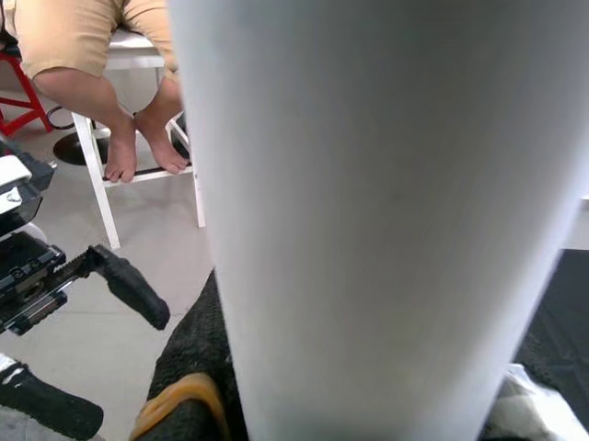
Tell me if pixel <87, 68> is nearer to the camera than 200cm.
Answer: yep
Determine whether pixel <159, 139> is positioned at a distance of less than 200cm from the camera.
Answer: yep
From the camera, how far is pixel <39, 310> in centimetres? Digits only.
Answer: 22
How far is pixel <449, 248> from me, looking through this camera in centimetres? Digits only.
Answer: 5
